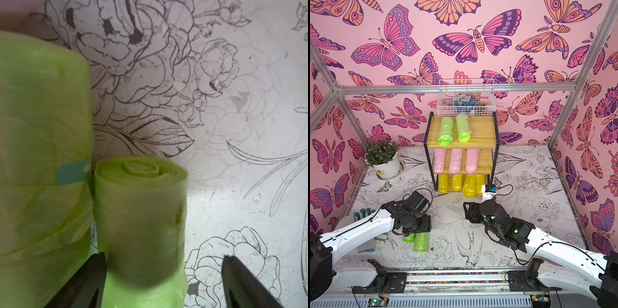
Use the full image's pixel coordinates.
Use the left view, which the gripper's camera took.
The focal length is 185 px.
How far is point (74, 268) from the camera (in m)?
0.092
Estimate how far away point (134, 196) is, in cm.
8.2
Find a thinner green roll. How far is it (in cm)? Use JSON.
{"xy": [142, 216], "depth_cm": 8.4}
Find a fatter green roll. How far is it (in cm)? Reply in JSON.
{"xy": [25, 142], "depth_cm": 6.9}
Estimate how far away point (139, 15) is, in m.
0.105
